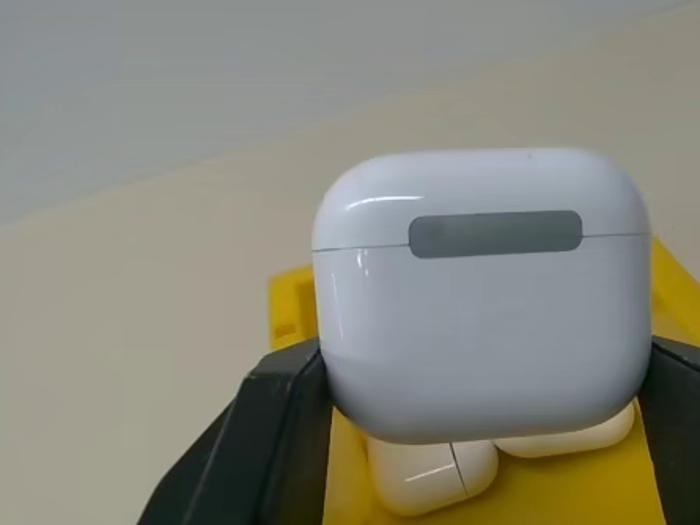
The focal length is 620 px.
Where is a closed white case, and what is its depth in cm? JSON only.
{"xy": [483, 312], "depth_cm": 8.6}
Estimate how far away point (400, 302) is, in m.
0.085
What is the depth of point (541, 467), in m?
0.205
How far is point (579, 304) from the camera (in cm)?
8.6
